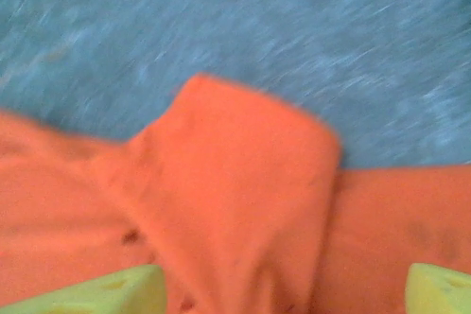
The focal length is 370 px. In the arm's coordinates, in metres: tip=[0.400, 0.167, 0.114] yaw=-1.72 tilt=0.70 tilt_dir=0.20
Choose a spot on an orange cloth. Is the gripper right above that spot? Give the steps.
Orange cloth: pixel (285, 250)
Where the gripper would land: (335, 251)
Gap right in the picture: about -0.022 m
Gap up in the picture: about 0.001 m
Picture right, in the arm's axes = (cos(yaw), sin(yaw)) = (cos(-1.72), sin(-1.72)) = (-0.149, -0.989)
Picture up, in the arm's axes = (-sin(yaw), cos(yaw)) = (0.989, -0.149)
Move = gap right * picture right + gap up * picture up = -0.022 * (-0.149, -0.989) + 0.001 * (0.989, -0.149) = (0.004, 0.022) m
Goal = tip + move = (0.400, 0.167) + (0.004, 0.022) = (0.404, 0.189) m
Length of the move = sqrt(0.004^2 + 0.022^2) = 0.022 m
Lined up (within 0.02 m)? 0.022 >= 0.02, so no
